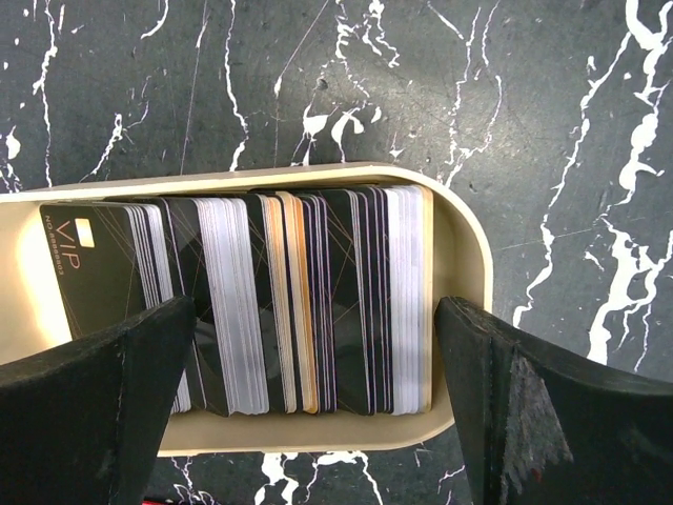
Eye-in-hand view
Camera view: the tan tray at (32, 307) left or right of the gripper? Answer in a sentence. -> With respect to the fingers, the tan tray is located on the left.
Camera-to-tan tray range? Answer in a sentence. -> Judging by eye, the tan tray is 7.0 inches from the camera.
